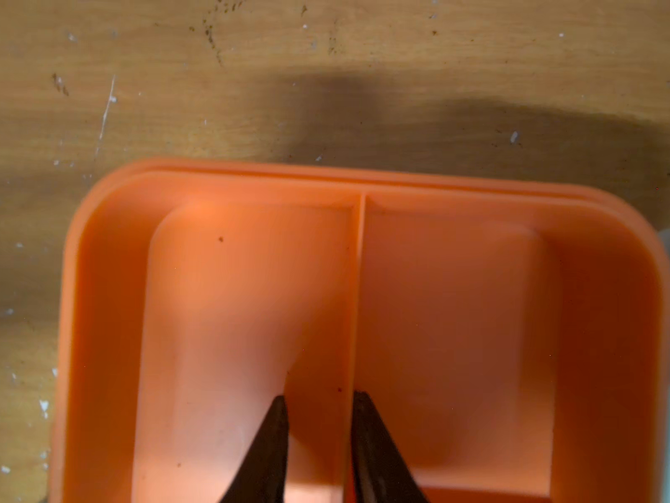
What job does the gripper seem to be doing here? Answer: It seems to be reaching into an orange tray, perhaps to pick up or put down something.
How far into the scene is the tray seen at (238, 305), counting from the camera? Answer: 4.0 in
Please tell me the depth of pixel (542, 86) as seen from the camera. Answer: 8.2 in
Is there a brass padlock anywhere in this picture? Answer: No, there isn't one.
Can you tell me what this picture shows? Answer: It shows an orange plastic tray with a divider on a worn wooden surface, with the dark tips of a gripper over it.
